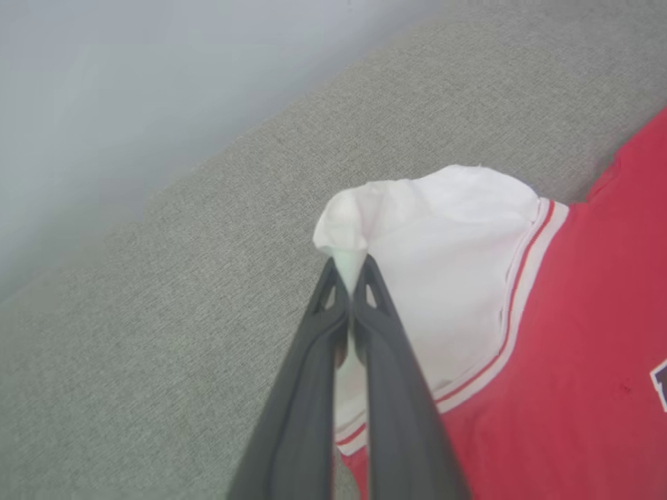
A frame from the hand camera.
the point at (567, 107) camera distance (centimeters) = 23
Euclidean distance the point at (15, 450) to the point at (226, 228) (centimeters) = 18
the point at (17, 56) distance to camera (centimeters) = 27
more distant: the point at (15, 450) or the point at (49, 228) = point at (49, 228)
estimated 3D distance, the point at (17, 56) to the point at (646, 299) (centimeters) = 48
measured depth of the point at (226, 228) (centimeters) = 24
